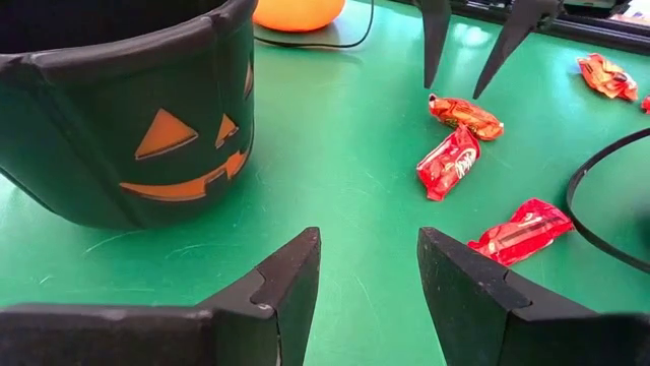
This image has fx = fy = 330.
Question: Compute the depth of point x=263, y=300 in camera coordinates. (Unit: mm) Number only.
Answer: 61

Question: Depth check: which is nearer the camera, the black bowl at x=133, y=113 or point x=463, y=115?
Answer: black bowl at x=133, y=113

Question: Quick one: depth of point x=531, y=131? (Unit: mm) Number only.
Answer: 332

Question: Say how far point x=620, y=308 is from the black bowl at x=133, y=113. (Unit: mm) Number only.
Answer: 304

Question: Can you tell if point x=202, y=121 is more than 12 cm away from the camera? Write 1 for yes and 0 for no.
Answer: 1

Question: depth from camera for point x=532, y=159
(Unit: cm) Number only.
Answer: 30.4

